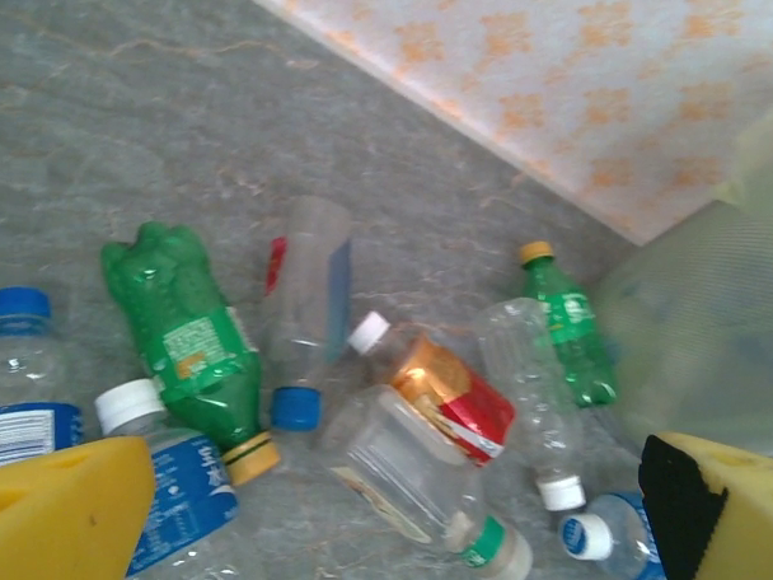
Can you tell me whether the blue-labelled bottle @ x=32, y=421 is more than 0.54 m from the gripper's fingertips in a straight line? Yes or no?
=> no
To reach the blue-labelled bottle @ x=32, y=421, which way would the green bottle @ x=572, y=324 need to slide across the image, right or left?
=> left
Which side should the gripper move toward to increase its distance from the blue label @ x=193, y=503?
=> right
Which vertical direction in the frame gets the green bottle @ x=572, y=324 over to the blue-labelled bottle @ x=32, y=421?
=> down
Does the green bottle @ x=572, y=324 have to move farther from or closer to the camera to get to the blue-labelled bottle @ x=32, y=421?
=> closer
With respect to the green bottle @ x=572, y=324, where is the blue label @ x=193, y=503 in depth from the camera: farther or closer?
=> closer
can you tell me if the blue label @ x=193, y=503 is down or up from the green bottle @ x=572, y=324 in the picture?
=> down
